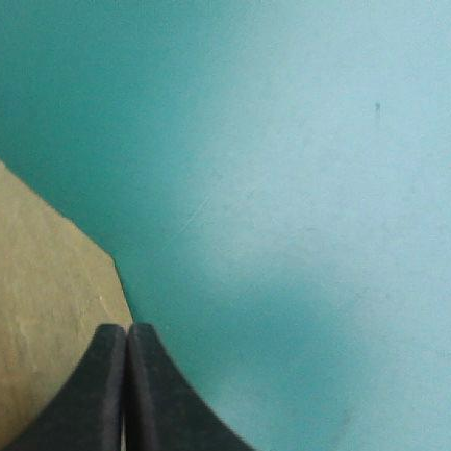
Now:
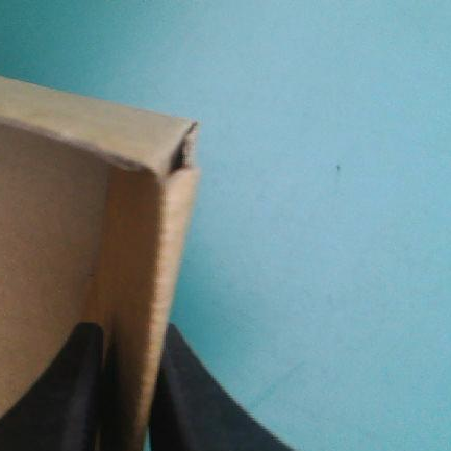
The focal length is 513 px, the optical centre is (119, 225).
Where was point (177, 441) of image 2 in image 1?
on the gripper
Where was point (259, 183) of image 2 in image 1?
[312, 146]
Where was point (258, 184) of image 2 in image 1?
[311, 147]
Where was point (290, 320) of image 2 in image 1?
[354, 264]
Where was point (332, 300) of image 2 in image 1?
[395, 242]
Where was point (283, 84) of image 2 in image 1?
[326, 58]
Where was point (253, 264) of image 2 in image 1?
[314, 216]
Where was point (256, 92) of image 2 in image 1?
[301, 68]
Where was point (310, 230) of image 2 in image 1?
[366, 181]
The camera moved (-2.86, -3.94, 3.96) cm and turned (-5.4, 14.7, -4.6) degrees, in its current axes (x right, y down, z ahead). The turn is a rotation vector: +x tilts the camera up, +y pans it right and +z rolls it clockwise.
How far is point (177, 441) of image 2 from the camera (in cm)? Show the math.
Same point in image 1: it moves with the camera, so can't triangulate
Depth ≈ 7.9 cm
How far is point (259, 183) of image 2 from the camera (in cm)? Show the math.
Same point in image 1: (312, 146)
Lens distortion: small
Without the rotation = (312, 146) rotated by (5.4, -14.7, 4.6) degrees = (181, 112)
Shift in x = 181 - 259 = -78 px
Pixels from centre = 181 - 119 = 62 px
Depth = (focal length · move right - pixels from centre · move ahead) / shift = (513 · (-2.86) - 62 · 3.96) / (-78) = (-1467.18 - 245.52) / (-78) = -1712.7 / (-78) = 22.0 cm
